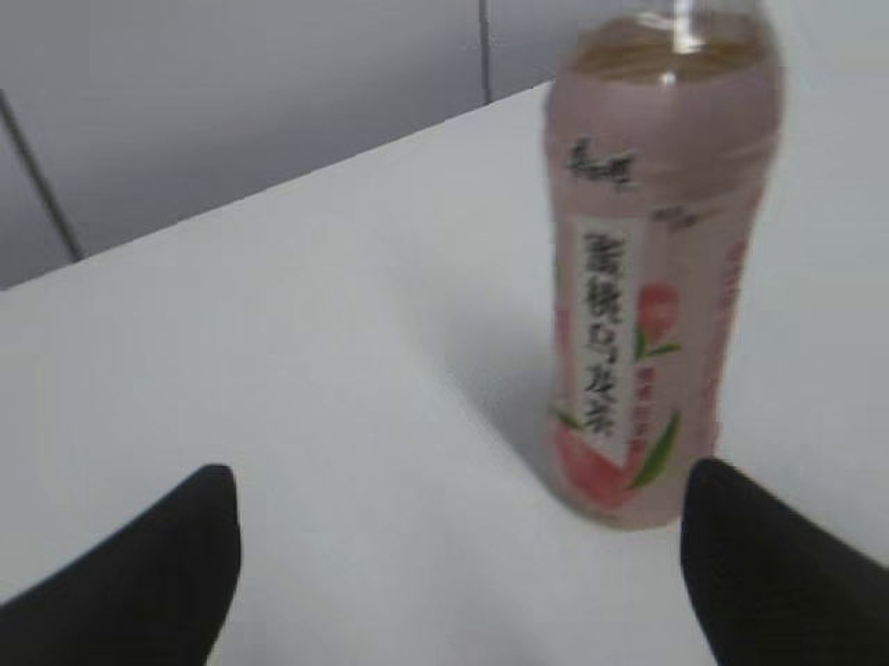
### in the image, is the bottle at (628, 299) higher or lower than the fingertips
Higher.

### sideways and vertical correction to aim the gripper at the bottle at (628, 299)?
Right 0.042 m and up 0.019 m.

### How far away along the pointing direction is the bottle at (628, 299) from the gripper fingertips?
About 0.057 m.

